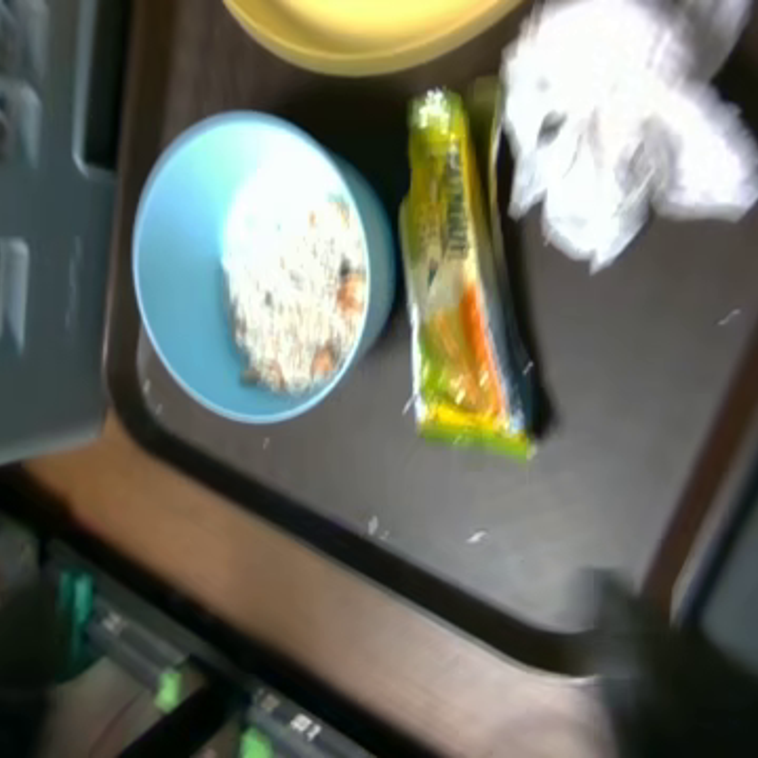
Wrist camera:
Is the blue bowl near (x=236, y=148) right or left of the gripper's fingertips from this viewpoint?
left

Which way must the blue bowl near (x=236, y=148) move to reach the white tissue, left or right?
right

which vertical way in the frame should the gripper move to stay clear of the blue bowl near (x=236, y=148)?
down

